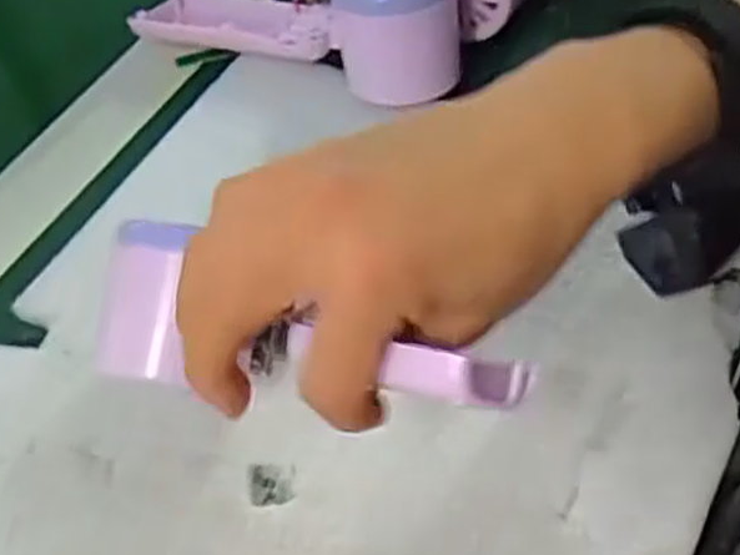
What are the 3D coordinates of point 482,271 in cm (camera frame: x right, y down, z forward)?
(3.1, -0.2, 24.2)

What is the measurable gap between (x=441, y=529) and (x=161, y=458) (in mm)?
106

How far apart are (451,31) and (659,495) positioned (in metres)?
0.220

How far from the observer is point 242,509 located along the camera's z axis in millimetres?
332

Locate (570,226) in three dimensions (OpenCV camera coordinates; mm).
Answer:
(58, -15, 254)

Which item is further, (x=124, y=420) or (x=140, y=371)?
(x=124, y=420)

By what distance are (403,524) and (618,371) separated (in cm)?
9.9

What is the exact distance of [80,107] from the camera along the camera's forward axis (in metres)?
0.456

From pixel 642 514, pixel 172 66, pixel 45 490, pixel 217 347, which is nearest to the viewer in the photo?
pixel 217 347

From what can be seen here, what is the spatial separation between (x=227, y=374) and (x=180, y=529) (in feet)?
0.310

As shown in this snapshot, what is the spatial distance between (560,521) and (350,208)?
14.6 cm

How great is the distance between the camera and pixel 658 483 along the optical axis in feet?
1.027

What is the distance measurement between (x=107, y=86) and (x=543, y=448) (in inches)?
10.98

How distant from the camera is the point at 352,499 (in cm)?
33.0

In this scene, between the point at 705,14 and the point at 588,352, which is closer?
the point at 705,14

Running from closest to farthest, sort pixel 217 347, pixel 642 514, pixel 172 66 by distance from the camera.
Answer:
1. pixel 217 347
2. pixel 642 514
3. pixel 172 66

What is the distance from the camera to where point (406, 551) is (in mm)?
316

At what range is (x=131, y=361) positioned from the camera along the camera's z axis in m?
0.318

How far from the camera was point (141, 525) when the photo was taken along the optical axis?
333 millimetres

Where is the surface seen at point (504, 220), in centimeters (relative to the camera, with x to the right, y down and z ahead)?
(3.6, -1.5, 24.1)

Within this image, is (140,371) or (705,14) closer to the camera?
(705,14)

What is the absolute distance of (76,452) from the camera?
0.349 m

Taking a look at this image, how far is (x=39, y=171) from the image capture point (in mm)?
435
